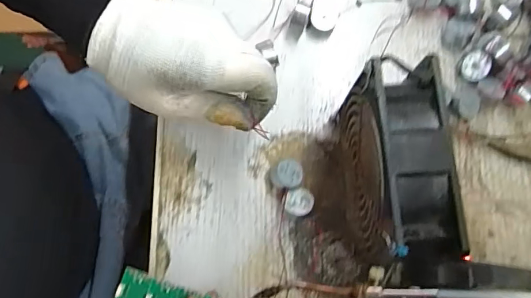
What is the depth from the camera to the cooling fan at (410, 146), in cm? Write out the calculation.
Edges: (378, 56), (411, 255)
Physical size across the line of sight ≈ 14.2 cm
Size in pixels = √((411 − 378)² + (255 − 56)²) = 202 px
Focal length ≈ 430 px
Distance = focal length × physical size / size in pixels = 430 × 14.2 / 202 = 30.2 cm
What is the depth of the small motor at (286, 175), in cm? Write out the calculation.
Edges: (269, 173), (303, 173)
Physical size across the line of sight ≈ 2.7 cm
Size in pixels = 303 − 269 = 34 px
Distance = focal length × physical size / size in pixels = 430 × 2.7 / 34 = 34.1 cm
